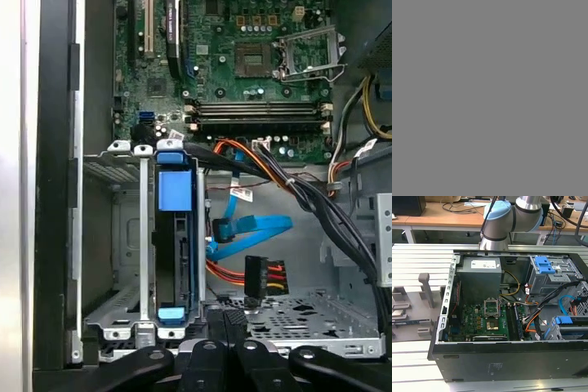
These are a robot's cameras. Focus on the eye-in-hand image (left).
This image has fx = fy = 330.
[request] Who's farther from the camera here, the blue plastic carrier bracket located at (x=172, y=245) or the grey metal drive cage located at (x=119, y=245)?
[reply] The grey metal drive cage.
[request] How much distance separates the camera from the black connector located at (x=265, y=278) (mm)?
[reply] 187 millimetres.
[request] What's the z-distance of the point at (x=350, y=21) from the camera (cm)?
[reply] 32.7 centimetres.
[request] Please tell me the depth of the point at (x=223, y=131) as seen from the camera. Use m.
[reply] 0.348 metres.
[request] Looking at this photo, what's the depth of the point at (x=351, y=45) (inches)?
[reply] 12.9 inches.
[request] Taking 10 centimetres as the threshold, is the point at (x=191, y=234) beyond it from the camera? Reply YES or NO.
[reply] YES.
